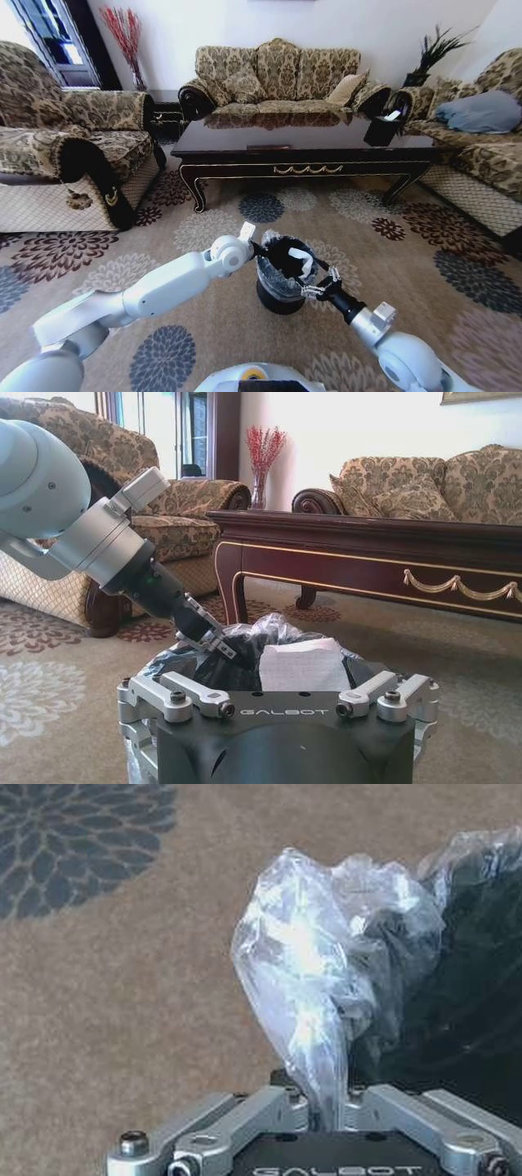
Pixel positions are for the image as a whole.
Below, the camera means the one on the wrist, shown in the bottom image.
Q1. is the point at [373, 1034] closer than 50 centimetres to the camera
Return a boolean.
A1. true

Q2. camera to the point at [503, 855] distance pls
Give it in cm. Use a full sentence.
A2. The point at [503, 855] lies at roughly 21.1 centimetres from the camera.

Q3. what is distance of the point at [25, 1135] to the camera
Give it in cm. Use a full sentence.
A3. From the viewpoint of this photo, the point at [25, 1135] is 55.0 centimetres away.

Q4. between the point at [201, 1040] and the point at [347, 1016] which is further from camera
Use a full sentence.
A4. Of the point at [201, 1040] and the point at [347, 1016], the one farther from the camera is the point at [201, 1040].

Q5. From the viewpoint of this shot, is the point at [43, 1079] under 140 centimetres away? Return a boolean.
A5. true

Q6. The point at [43, 1079] from the point at [25, 1135], distance, in cm? Use a full sentence.
A6. Taking depth into account, the point at [43, 1079] and the point at [25, 1135] are 5.4 centimetres apart.

Q7. I'd like to know the distance between the point at [503, 855] and the point at [347, 1016]. Give it in cm. Use a full sentence.
A7. Taking depth into account, the point at [503, 855] and the point at [347, 1016] are 8.9 centimetres apart.

Q8. How far would I have to move to get from the point at [373, 1034] to the point at [323, 978] in a straight line, in cm? Use a full sentence.
A8. From the point at [373, 1034] to the point at [323, 978] it is 2.6 centimetres.

